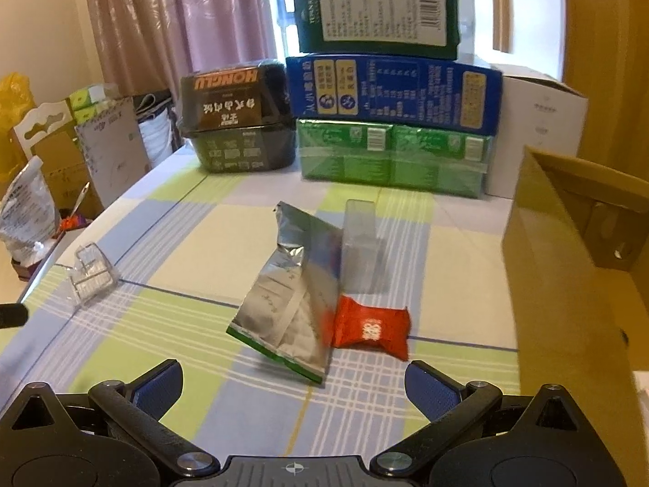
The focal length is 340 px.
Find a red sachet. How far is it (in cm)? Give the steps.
Location: (382, 328)
Opposite edges: (335, 320), (408, 335)
Size in the image = √((408 - 335)² + (335 - 320)²) = 75 px
True size ≈ 6.1 cm
Distance = focal length · true size / size in the image = 340 · 6.1 / 75 = 27.7 cm
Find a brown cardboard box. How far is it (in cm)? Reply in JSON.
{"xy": [549, 220], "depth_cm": 19.5}
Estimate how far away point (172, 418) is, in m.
0.236
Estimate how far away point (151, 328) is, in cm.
30.6
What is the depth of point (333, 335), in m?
0.275
